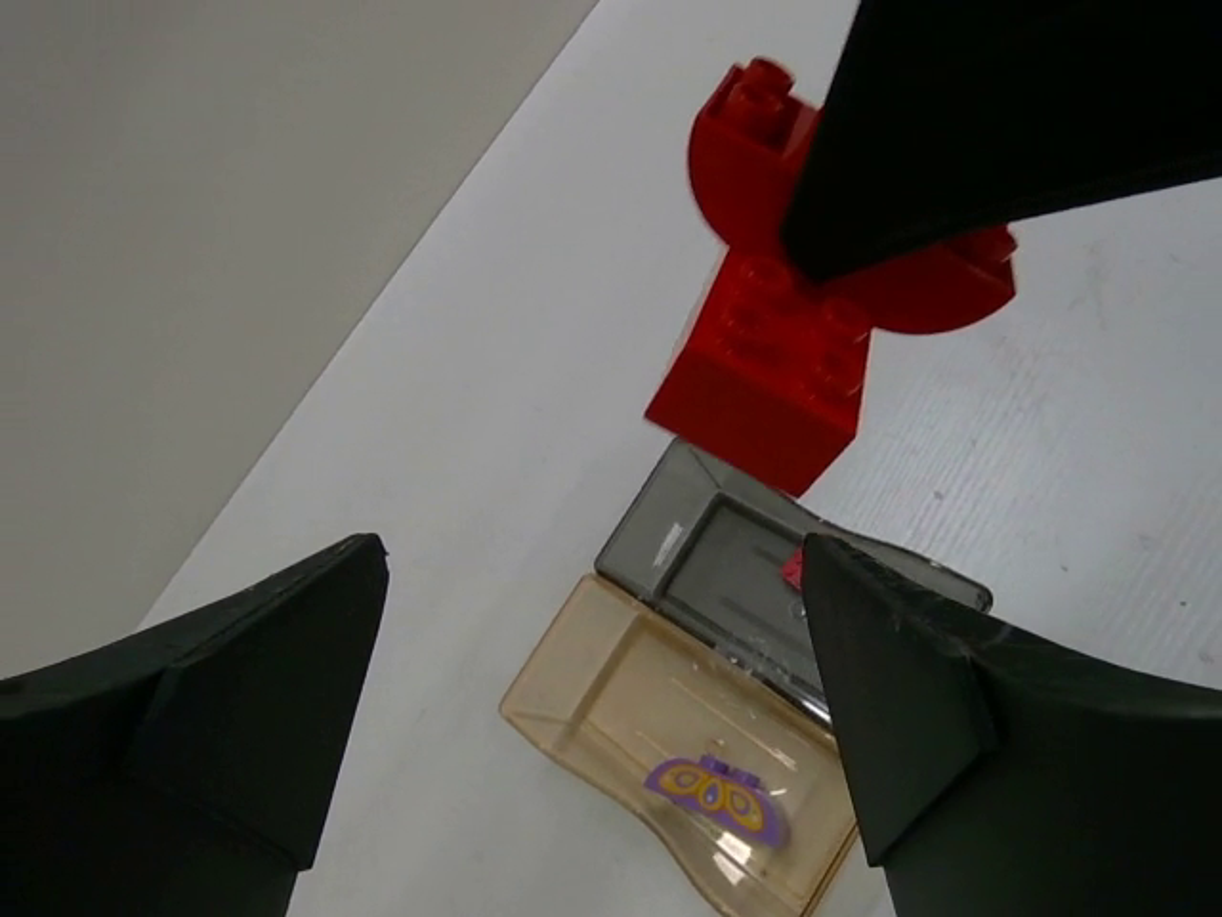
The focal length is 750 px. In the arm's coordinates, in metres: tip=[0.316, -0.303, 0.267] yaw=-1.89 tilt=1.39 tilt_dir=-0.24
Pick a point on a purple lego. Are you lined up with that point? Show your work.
Purple lego: pixel (728, 793)
Going straight down, the gripper lands at: (800, 708)
Error right in the picture ≈ -0.040 m
Error up in the picture ≈ -0.030 m
Picture right, in the arm's axes = (cos(yaw), sin(yaw)) = (cos(-1.89), sin(-1.89)) = (-0.314, -0.949)
Picture up, in the arm's axes = (-sin(yaw), cos(yaw)) = (0.949, -0.314)
Move = error right × picture right + error up × picture up = -0.040 × (-0.314, -0.949) + (-0.030) × (0.949, -0.314) = (-0.016, 0.047) m
Target = tip + move = (0.316, -0.303) + (-0.016, 0.047) = (0.300, -0.256) m
Distance to move = √((-0.016)² + 0.047²) = 0.050 m
Lined up (within 0.02 m)? 0.050 ≥ 0.02, so no
